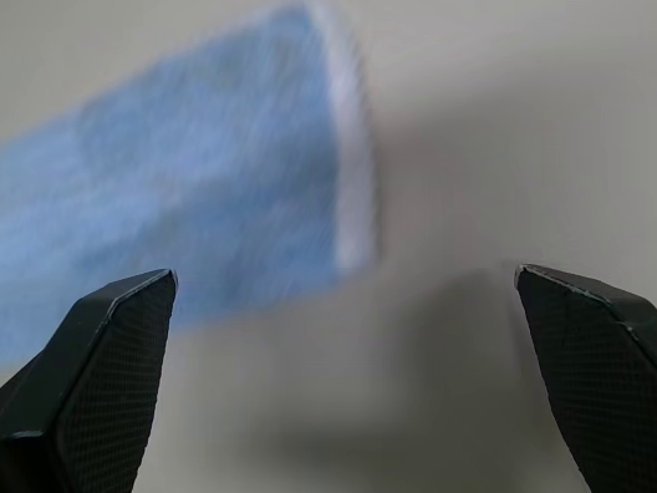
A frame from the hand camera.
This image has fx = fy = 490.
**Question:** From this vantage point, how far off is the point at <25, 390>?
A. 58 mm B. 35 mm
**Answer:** A.

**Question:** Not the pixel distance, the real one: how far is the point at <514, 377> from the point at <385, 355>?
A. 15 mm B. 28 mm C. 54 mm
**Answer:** B.

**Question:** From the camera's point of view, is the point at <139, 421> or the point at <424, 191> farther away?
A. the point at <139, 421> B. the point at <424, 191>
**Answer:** B.

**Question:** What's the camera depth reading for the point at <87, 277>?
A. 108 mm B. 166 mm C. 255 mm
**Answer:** B.

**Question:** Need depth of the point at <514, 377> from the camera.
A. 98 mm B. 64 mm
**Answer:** A.

